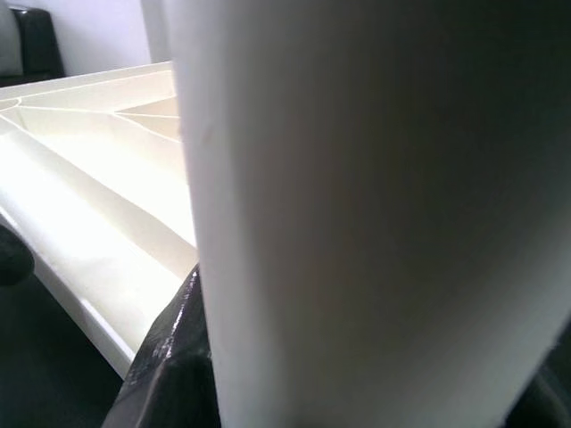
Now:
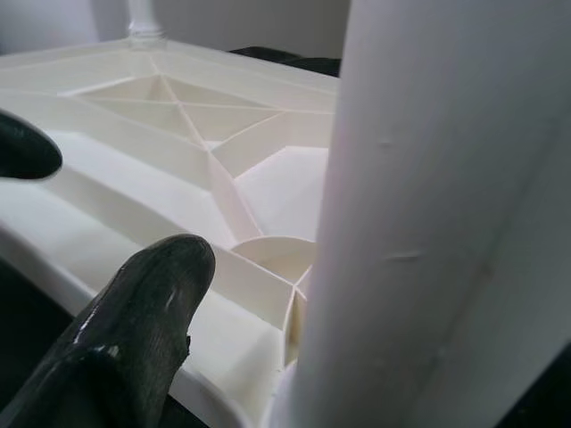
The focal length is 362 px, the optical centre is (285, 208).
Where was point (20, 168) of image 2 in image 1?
moved
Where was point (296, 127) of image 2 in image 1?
hidden
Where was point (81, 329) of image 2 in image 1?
on the gripper
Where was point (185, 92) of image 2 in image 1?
hidden
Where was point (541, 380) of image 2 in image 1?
out of view
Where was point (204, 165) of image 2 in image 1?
hidden
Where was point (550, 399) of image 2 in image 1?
out of view
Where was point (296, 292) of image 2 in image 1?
hidden
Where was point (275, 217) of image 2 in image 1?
hidden
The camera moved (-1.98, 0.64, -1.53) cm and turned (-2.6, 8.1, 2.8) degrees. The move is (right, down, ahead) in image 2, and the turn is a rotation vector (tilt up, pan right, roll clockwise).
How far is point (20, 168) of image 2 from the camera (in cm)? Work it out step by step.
Same point in image 1: it moved, so can't triangulate
Depth ≈ 11.3 cm
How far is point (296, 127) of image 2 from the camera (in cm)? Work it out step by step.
Same point in image 1: hidden, so can't triangulate
Depth ≈ 28.9 cm
